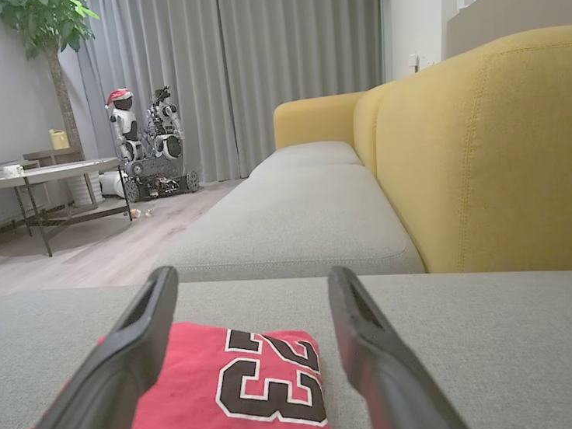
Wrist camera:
**Check if the round table @ <49, 172> is closer to camera than the leafy plant @ <41, 5>. True or false?**
true

**Distance, the round table @ <49, 172> to the leafy plant @ <41, 5>?**
1.76 m

**What's the camera's distance to pixel <47, 200>?**
2.91 m

**How far away from the viewer does pixel <127, 125> sit?**
3.65 m

**Distance, pixel <47, 200> to pixel <165, 35>?**
1.95 m

**what is distance between pixel <427, 57> and pixel <372, 31>**
1.72 m

**What's the length of the vector from pixel <127, 125> to pixel <40, 338>?**
3.59 m

**Give the depth of pixel <427, 57> relative to the camera.**
2.05 m

